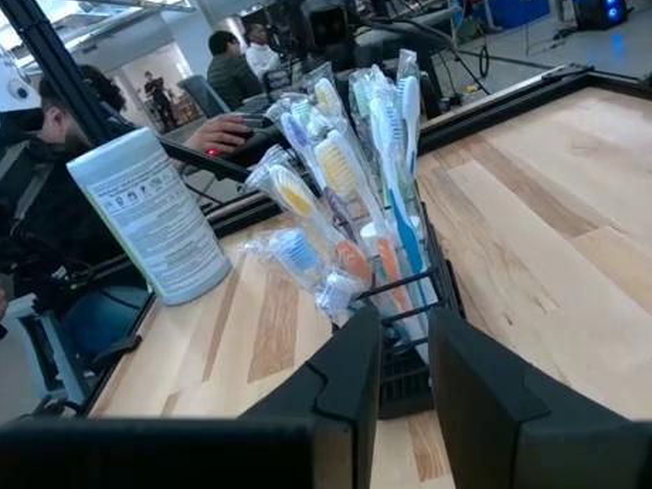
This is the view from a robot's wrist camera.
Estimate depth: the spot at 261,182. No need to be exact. 24 centimetres
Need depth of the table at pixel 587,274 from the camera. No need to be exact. 34 centimetres
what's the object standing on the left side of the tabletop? It's a white cylindrical canister with a printed label.
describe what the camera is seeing A black gripper faces a black wire holder full of plastic-wrapped toothbrushes on a wooden tabletop, with a white canister to the left and people working in the background.
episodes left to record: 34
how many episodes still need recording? There are 34 episodes left to record.
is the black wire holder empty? No, it's full of toothbrushes.
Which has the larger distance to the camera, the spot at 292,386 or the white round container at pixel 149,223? The white round container at pixel 149,223
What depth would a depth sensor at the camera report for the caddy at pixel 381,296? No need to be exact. 25 centimetres
